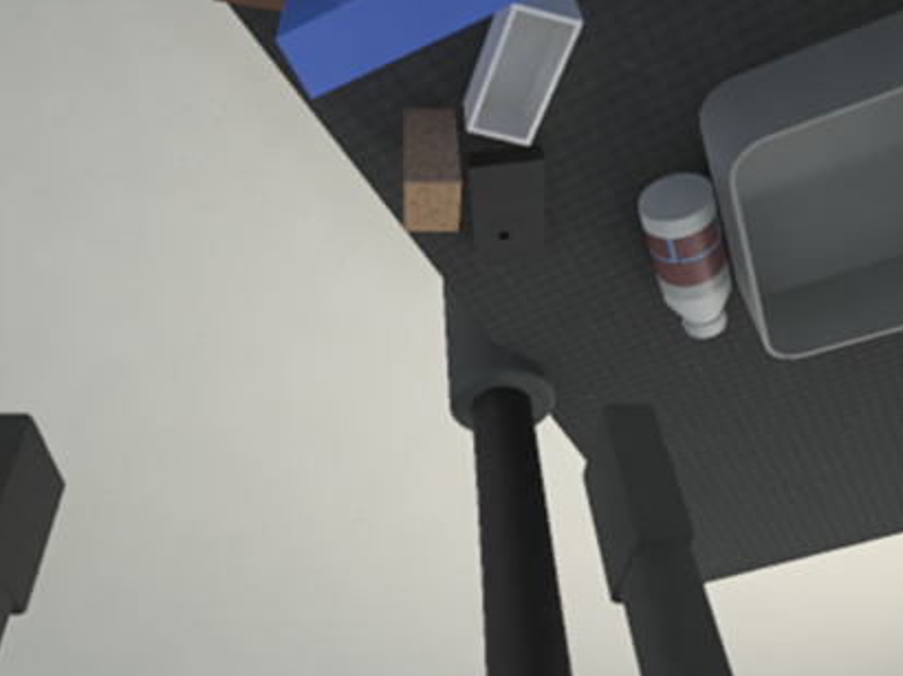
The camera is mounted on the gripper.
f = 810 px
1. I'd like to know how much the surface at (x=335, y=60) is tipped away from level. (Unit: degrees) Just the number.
0
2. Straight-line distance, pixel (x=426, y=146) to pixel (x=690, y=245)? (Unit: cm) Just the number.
19
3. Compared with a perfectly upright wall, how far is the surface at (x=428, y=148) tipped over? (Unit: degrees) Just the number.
0
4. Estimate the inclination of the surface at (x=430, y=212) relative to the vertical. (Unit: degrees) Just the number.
90
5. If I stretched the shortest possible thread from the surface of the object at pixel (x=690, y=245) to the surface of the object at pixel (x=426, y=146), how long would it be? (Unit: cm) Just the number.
13
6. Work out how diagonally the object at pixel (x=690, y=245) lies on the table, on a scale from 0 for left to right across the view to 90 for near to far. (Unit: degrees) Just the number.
69
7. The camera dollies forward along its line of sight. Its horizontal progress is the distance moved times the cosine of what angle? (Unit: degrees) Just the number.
45
